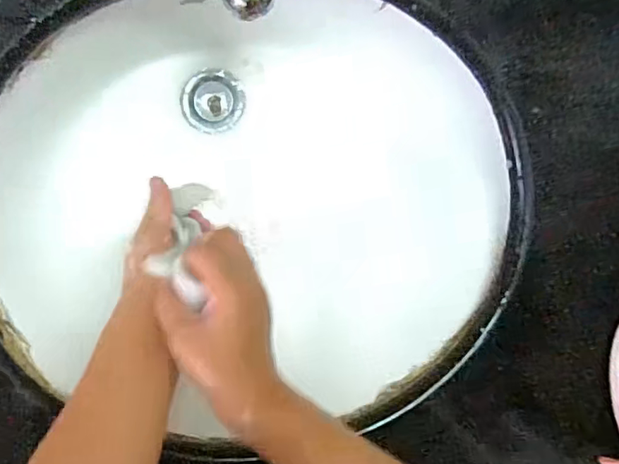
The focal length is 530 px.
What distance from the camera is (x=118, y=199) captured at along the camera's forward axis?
48.1 cm

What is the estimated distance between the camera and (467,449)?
446 millimetres

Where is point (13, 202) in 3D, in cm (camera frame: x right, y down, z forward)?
(-24.5, -2.5, 40.5)

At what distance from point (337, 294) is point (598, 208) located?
0.228 m

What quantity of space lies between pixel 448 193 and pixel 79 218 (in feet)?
1.091

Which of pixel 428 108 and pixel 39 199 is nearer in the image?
pixel 39 199

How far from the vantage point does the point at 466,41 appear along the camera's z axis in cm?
42.3

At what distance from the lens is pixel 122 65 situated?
471 millimetres

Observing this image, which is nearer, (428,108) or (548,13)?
(548,13)

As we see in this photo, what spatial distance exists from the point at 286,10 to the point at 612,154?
1.001 ft

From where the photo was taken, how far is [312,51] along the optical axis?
51.3 centimetres

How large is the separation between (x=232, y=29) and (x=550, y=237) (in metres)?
0.338

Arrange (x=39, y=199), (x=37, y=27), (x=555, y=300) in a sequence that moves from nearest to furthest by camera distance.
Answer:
1. (x=37, y=27)
2. (x=39, y=199)
3. (x=555, y=300)

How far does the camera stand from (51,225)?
1.420 feet

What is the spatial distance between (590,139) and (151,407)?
401 millimetres

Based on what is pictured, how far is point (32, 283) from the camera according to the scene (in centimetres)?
40.9

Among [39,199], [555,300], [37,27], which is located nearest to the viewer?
[37,27]

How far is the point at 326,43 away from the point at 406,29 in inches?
2.87

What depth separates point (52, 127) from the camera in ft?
1.427

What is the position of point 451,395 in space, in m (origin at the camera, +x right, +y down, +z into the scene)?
(0.112, 0.133, 0.452)

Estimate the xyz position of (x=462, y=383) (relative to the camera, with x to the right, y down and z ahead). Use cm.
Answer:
(12.1, 12.4, 45.6)

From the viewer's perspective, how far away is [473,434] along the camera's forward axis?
1.489ft

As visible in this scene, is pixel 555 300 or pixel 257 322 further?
pixel 555 300
